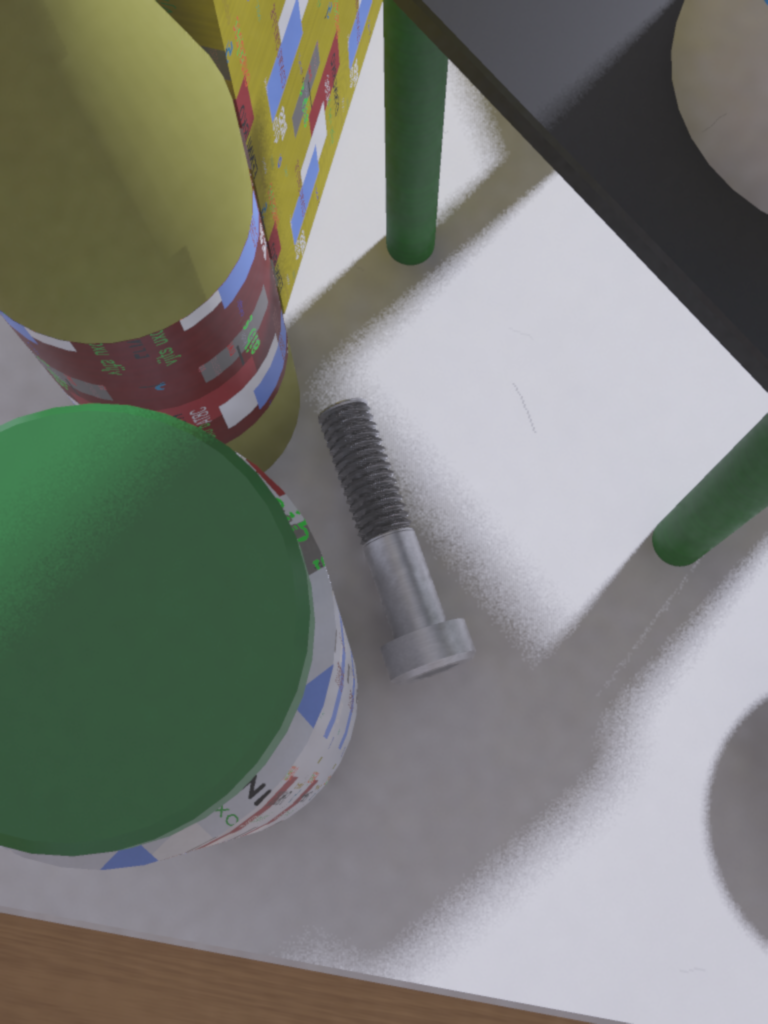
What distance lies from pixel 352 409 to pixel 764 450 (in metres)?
0.124

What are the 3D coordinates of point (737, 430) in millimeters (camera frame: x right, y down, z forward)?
(106, -25, 330)

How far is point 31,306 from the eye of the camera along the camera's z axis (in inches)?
7.92

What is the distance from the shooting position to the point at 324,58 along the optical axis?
1.002 feet

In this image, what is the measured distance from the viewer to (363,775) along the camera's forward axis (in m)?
0.306

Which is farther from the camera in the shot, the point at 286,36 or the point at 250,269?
the point at 286,36

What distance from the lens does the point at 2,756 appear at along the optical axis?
0.166 m

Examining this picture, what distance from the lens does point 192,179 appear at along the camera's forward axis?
0.189 metres

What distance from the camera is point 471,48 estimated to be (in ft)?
0.713

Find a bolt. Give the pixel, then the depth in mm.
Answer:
(392, 550), 301 mm

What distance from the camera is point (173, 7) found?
21.0 centimetres

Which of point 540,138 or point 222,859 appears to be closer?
point 540,138

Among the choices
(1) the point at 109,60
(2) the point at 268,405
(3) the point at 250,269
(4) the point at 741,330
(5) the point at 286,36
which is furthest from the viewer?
(2) the point at 268,405

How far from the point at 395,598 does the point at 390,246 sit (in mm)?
113

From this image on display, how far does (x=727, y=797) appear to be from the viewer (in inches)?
11.95

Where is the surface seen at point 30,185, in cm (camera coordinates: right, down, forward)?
(-5.6, -5.2, 17.4)

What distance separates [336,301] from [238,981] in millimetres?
836

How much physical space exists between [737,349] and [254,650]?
0.107 m
